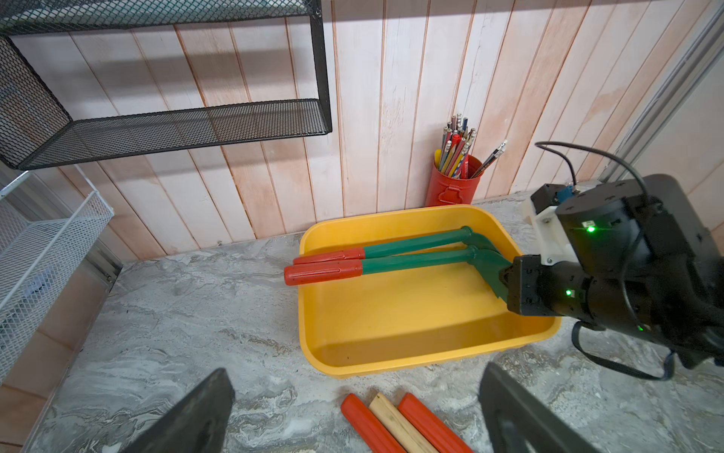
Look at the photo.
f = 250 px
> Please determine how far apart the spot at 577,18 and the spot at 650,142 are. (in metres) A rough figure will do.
roughly 0.37m
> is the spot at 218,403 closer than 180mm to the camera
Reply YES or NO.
YES
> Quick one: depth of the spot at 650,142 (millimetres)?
roughly 566mm
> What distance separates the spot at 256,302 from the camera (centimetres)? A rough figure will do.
roughly 43cm
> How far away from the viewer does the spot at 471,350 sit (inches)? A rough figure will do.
roughly 12in
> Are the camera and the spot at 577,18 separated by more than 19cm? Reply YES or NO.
YES
